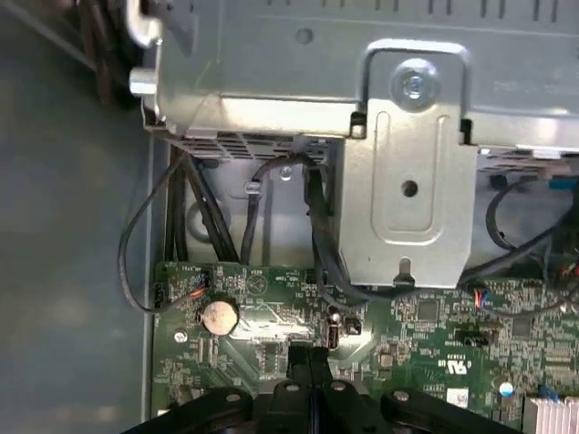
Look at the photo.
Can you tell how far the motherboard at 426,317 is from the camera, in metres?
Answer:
approximately 0.215 m
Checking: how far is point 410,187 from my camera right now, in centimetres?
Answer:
approximately 13.1 cm
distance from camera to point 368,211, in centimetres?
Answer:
approximately 13.0 cm
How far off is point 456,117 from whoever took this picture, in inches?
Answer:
approximately 5.1 in
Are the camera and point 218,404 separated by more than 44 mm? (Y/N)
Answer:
Y
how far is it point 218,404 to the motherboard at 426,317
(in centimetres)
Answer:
approximately 15.3 cm
